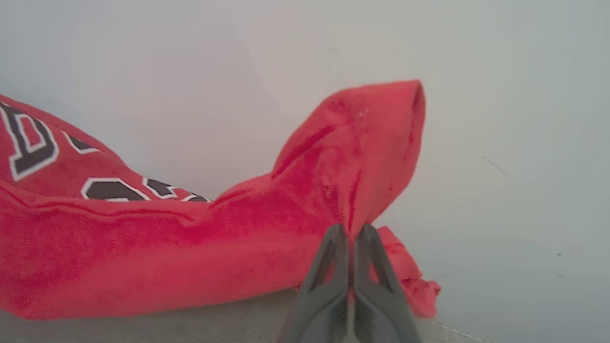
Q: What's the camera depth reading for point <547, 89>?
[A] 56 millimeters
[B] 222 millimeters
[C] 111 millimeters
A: B
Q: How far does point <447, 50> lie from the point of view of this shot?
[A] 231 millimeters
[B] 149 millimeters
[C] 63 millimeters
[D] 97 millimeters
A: A
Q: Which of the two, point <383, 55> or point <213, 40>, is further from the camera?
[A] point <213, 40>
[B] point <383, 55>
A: A
